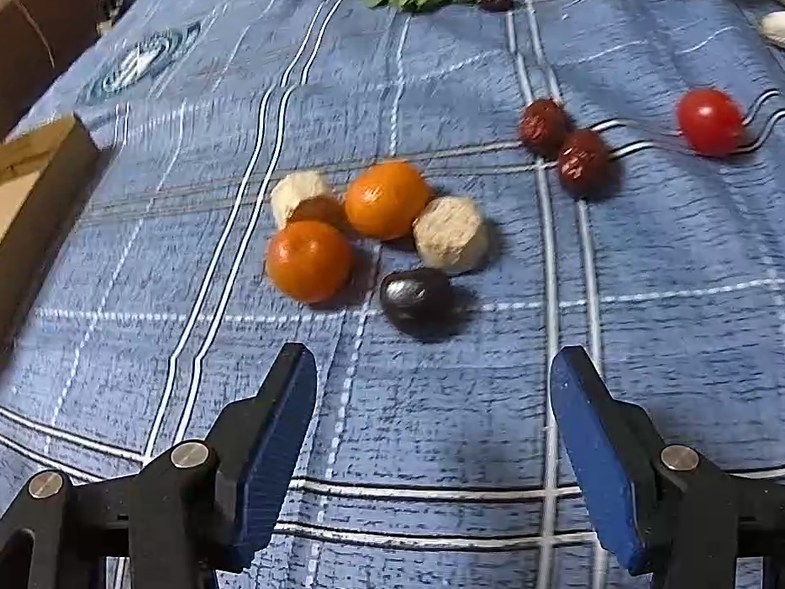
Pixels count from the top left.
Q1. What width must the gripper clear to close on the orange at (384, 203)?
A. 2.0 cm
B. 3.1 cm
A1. B

